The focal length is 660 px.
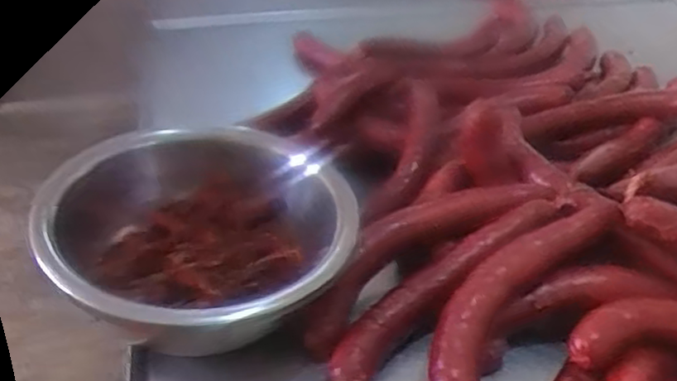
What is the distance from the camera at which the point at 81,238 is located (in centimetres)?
73.0

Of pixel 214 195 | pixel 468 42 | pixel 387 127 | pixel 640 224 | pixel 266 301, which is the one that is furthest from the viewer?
pixel 468 42

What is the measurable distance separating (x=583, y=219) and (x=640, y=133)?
12.76 inches

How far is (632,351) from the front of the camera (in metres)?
0.586

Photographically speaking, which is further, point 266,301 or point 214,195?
point 214,195

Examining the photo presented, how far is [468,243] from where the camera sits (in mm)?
662

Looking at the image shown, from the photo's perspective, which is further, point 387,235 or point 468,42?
point 468,42

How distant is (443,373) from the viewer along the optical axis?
1.854 feet

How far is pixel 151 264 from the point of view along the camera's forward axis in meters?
0.649

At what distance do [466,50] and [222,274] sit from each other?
705 millimetres

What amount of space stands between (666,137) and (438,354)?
567 millimetres

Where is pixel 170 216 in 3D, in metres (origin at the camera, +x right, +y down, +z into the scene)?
(-0.183, 0.028, 0.720)

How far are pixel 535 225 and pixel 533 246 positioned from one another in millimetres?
51

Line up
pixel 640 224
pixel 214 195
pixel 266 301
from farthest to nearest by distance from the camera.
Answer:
pixel 214 195, pixel 640 224, pixel 266 301

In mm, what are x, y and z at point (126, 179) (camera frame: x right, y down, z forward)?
(-234, -12, 729)

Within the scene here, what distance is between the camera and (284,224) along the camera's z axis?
2.392ft

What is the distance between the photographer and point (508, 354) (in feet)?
2.109

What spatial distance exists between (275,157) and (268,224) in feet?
0.242

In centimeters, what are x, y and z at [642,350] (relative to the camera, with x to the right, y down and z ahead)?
(27.1, 14.3, 59.0)

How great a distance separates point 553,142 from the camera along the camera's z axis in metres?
0.936

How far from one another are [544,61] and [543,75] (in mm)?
206

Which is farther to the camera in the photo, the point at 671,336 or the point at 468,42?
the point at 468,42

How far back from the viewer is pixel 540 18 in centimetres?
140.6
